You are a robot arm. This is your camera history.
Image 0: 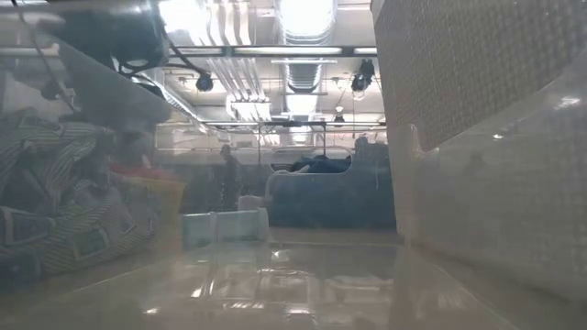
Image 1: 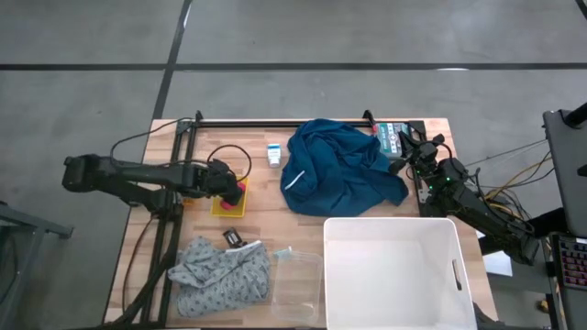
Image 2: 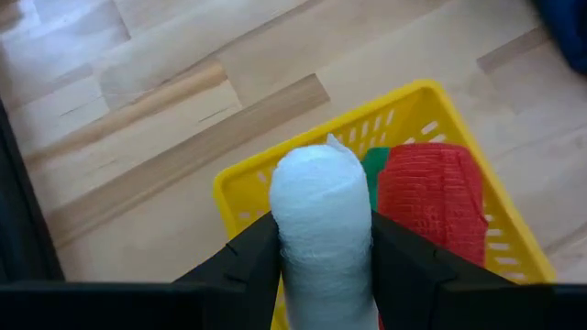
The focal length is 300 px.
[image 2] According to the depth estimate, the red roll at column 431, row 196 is 10.5cm from the camera.
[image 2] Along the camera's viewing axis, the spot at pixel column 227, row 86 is 20.1cm out.
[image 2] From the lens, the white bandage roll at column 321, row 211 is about 8.1cm away.
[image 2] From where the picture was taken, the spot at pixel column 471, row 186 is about 10.6cm away.
